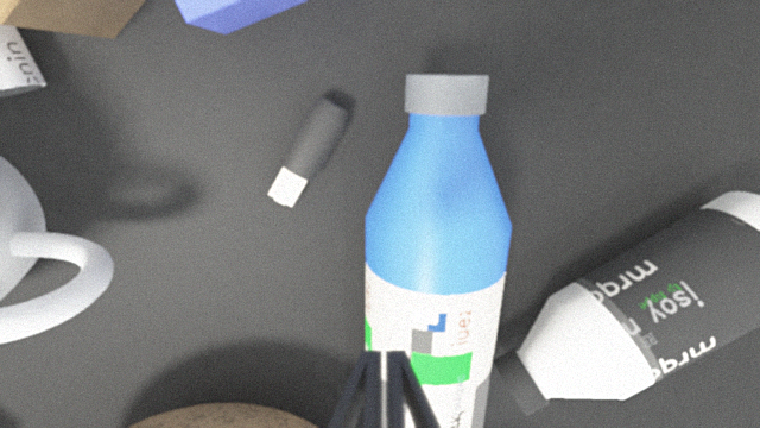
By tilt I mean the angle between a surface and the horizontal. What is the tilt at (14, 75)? 60 deg.
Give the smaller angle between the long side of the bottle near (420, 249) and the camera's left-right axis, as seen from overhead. 89 deg.
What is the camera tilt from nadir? 22 deg.
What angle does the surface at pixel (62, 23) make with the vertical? 0 deg.
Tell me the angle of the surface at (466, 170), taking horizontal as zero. 28 deg.
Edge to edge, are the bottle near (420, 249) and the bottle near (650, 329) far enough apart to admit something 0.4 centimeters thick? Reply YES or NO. YES.
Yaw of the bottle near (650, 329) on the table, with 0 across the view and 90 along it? 33 deg.
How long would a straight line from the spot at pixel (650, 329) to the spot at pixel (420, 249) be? 11.6 centimeters.
